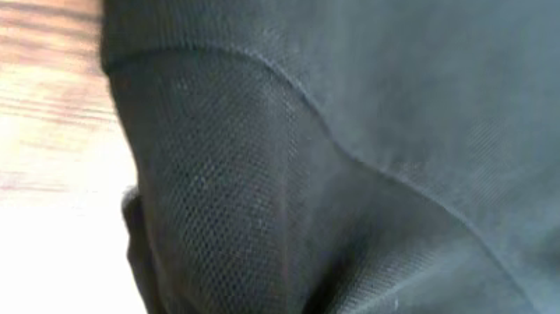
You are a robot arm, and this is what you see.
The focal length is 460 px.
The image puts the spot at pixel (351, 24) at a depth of 18 centimeters.
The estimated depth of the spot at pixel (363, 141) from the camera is 20 centimeters.
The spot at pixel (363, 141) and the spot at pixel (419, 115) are 3 centimeters apart.
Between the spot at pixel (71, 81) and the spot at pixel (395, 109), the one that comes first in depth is the spot at pixel (71, 81).
